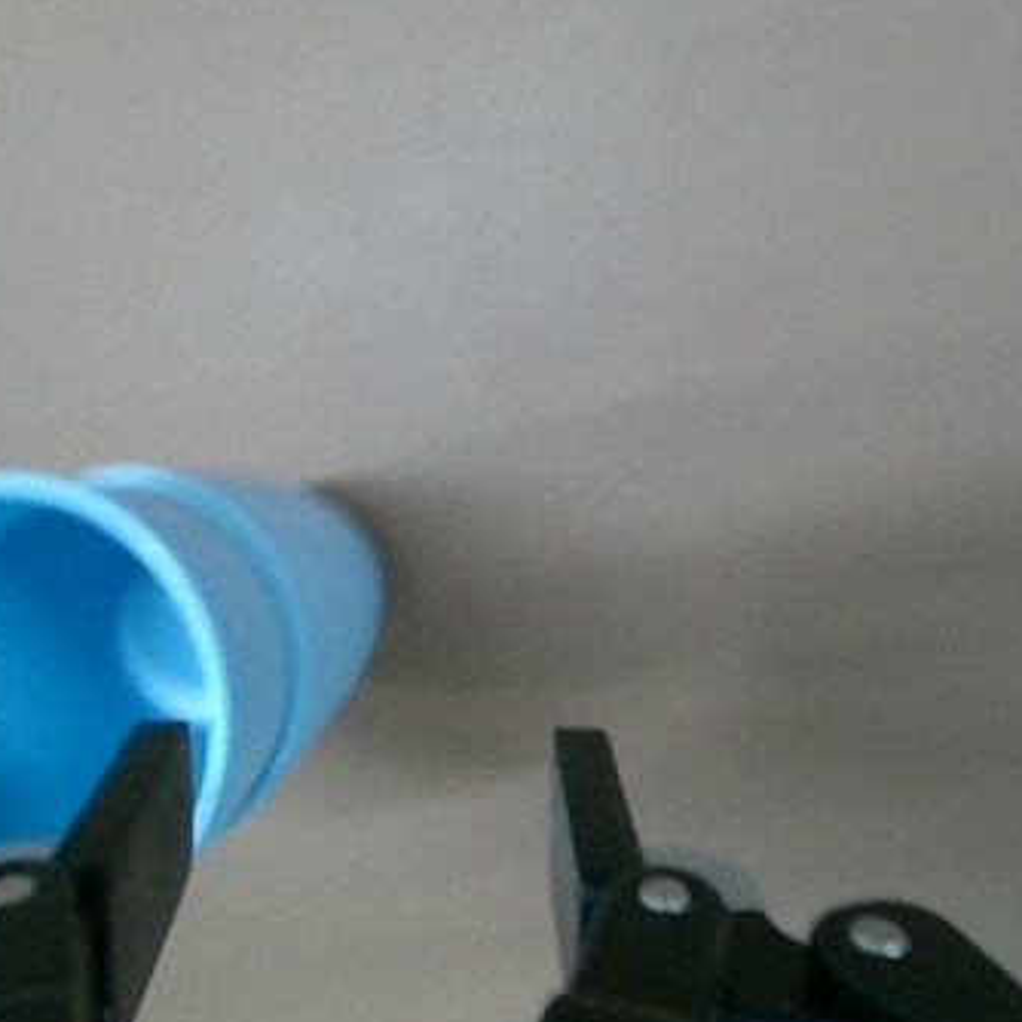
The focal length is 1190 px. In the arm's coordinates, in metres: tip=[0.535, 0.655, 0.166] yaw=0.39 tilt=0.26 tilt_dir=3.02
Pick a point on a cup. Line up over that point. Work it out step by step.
Cup: at (13, 616)
Going straight down, the gripper lands at: (542, 586)
Gap right in the image ≈ -0.106 m
Gap up in the image ≈ 0.006 m, after correcting for the viewing angle (in raw pixels, the point is below the landing spot)
Image right, in the arm's axes = (cos(yaw), sin(yaw)) = (cos(0.39), sin(0.39)) = (0.925, 0.380)
Image up, in the arm's axes = (-sin(yaw), cos(yaw)) = (-0.380, 0.925)
Move = gap right · image right + gap up · image up = -0.106 · (0.925, 0.380) + 0.006 · (-0.380, 0.925) = (-0.100, -0.035) m
Target = tip + move = (0.535, 0.655) + (-0.100, -0.035) = (0.435, 0.620) m
Distance to move = √((-0.100)² + (-0.035)²) = 0.106 m
Lined up already (within 0.02 m)? 0.106 ≥ 0.02, so no
